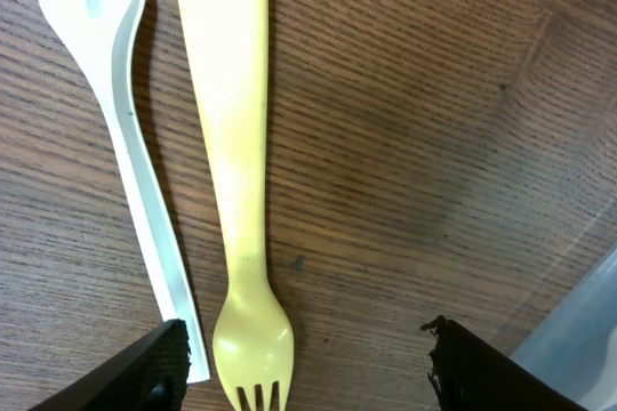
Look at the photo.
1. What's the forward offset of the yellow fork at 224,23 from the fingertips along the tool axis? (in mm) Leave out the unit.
36
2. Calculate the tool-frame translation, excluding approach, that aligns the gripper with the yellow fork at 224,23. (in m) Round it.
0.02 left; 0.07 up
